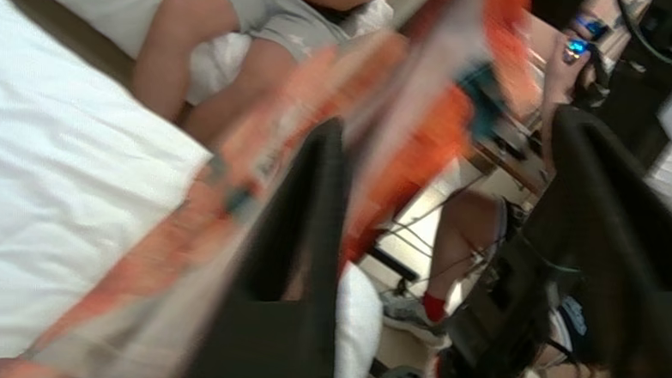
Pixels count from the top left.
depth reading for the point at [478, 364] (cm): 54.3
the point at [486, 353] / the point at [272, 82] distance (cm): 93.6
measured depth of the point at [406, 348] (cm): 165.0
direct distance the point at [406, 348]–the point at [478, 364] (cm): 114.8
